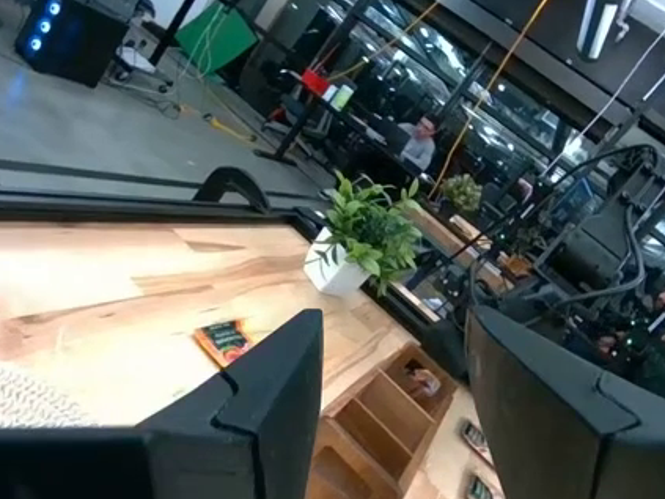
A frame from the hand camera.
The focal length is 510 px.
Let me know the depth of point (19, 51). [meters]
Somewhere near 2.99m.
What depth would a depth sensor at the camera report for point (540, 310) in meters?
About 0.51m.
I'm checking: point (516, 155) further than 2m from the camera? Write 1 for yes and 0 for no.
1
What is the distance between the camera and point (637, 115) in meters?
Looks like 3.40m.
